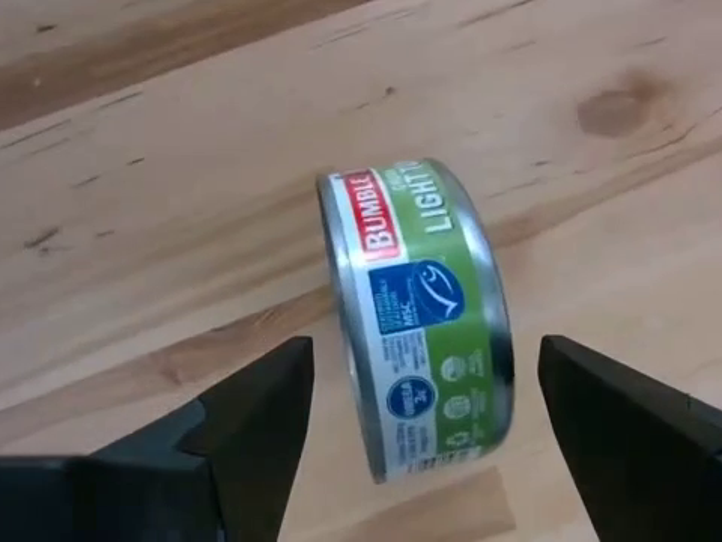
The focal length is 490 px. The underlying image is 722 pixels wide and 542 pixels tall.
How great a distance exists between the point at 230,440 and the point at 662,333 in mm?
192

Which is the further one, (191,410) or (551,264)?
(551,264)

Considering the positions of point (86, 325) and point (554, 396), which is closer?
point (554, 396)

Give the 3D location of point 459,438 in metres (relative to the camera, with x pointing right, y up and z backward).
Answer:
(0.022, -0.038, -0.108)

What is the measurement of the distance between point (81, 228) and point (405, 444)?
0.445 feet

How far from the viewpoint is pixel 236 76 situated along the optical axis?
169 mm

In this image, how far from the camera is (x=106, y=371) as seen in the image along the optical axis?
180 mm

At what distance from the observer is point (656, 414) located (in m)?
0.07

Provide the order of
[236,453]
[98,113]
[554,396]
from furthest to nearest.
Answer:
[98,113] → [554,396] → [236,453]

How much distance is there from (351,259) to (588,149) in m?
0.13

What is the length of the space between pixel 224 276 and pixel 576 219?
0.13 metres

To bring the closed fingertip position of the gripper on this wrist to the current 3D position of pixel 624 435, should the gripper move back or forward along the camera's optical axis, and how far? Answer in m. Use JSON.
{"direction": "back", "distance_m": 0.036}

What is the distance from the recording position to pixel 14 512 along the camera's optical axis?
1.45 inches

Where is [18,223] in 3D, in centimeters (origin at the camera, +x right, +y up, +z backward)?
(-11.6, 1.6, -17.1)

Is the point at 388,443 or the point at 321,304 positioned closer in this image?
the point at 388,443

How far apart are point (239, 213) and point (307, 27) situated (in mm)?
68

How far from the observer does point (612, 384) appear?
0.08m

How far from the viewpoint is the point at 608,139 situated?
7.11 inches

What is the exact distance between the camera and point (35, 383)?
7.05 inches

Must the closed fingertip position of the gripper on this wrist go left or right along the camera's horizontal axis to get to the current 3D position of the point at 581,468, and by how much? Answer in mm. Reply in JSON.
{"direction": "right", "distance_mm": 24}

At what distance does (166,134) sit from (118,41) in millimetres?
33

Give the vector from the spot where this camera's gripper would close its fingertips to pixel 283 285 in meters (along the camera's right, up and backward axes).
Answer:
(-0.044, 0.015, -0.072)

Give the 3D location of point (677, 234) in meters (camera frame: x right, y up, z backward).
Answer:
(0.127, 0.015, -0.188)

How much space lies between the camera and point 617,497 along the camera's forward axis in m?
0.07

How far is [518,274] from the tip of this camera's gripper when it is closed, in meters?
0.09

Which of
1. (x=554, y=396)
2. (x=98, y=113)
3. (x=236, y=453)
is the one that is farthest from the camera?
(x=98, y=113)

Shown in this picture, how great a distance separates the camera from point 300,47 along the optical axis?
0.17 metres
